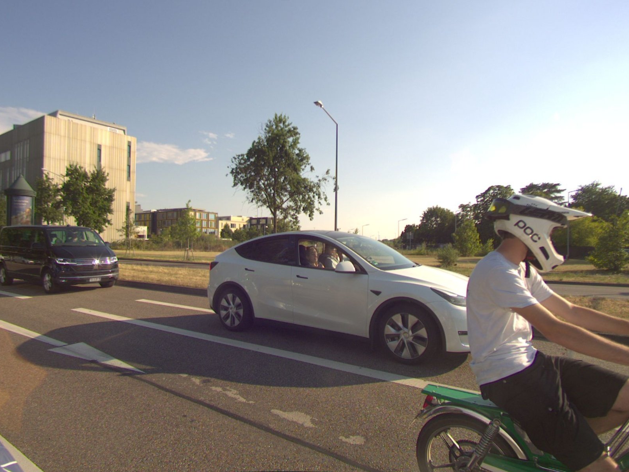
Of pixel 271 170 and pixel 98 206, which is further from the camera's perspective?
pixel 98 206

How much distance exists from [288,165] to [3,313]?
22173mm

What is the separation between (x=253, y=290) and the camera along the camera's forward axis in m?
5.95

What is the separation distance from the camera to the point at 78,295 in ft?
33.8

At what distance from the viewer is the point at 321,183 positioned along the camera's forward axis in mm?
28581

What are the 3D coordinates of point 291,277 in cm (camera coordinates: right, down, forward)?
(-33, 58, 563)

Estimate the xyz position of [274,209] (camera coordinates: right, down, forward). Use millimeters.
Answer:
(-2974, -1882, 28764)

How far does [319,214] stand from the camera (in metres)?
28.9

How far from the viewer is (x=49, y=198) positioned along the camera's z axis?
49220 mm

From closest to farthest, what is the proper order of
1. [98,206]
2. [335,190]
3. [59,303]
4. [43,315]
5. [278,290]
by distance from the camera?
[278,290] → [43,315] → [59,303] → [335,190] → [98,206]

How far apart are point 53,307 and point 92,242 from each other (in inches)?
163

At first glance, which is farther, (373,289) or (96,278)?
(96,278)

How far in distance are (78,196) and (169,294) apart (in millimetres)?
39980

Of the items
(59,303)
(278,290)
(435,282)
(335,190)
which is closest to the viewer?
(435,282)

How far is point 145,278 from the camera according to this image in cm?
1345

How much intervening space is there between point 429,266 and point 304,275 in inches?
69.0

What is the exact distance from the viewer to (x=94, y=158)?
7456 centimetres

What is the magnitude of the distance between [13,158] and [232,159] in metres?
73.9

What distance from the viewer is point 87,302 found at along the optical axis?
9133mm

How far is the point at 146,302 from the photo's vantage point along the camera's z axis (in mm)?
9327

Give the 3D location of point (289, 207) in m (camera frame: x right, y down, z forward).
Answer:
(-1.96, -2.14, 30.19)

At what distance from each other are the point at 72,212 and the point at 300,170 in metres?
28.6
